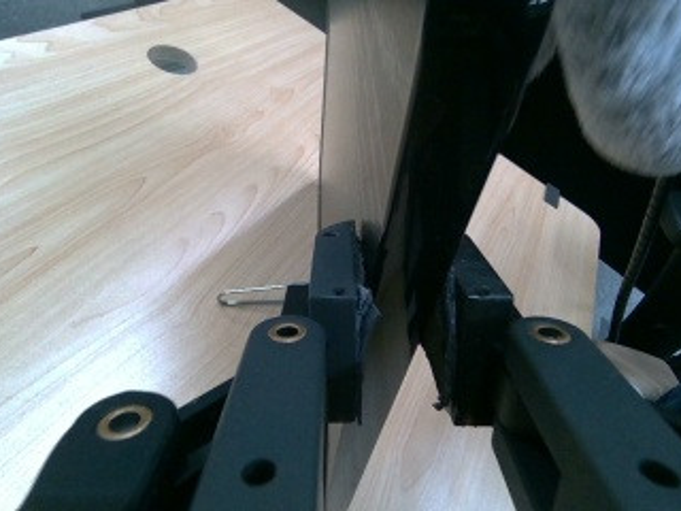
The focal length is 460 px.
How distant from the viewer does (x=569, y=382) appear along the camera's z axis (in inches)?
2.49

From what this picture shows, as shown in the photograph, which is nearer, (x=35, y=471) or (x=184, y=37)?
(x=35, y=471)

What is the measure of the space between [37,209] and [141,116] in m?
0.134

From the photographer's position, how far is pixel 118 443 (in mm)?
55

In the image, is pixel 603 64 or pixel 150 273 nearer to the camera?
pixel 603 64

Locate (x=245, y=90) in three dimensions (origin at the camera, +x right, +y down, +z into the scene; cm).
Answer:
(-10.0, -17.4, 48.9)

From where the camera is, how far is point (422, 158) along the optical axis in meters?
0.065

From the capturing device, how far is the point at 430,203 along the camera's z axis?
69mm

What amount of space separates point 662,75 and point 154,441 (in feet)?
0.407

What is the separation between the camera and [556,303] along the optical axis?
18.78 inches

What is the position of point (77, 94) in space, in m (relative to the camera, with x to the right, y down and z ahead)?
(-0.224, -0.137, 0.392)

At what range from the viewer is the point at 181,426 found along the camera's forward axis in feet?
0.208

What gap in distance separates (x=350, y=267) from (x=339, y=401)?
0.084ft

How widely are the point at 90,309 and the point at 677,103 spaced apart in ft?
0.993

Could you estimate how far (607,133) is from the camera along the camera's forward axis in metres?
0.116

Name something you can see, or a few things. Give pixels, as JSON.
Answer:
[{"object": "board", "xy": [371, 128]}]

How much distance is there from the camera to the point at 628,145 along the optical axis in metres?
0.116
